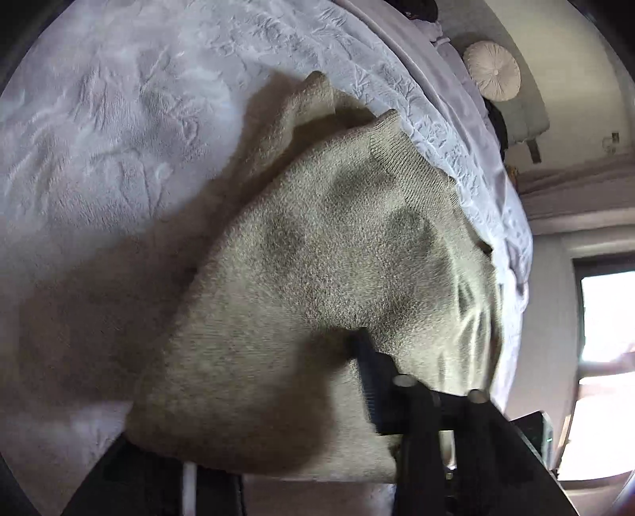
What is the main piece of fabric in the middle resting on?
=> It is resting on a pale bedspread with a raised, textured pattern.
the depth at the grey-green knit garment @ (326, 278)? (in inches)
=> 4.8 in
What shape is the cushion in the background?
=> The cushion is round, with pleats running out from its centre.
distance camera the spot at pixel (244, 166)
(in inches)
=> 4.4 in
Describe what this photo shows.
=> A knit garment in a muted olive-beige colour lies on a pale, textured bedspread, with black gripper parts reaching in from the bottom edge. In the background there is a grey seat with a cushion on it, and a bright window on the right. The view is tilted and curved at the edges, as if through a wide-angle lens.
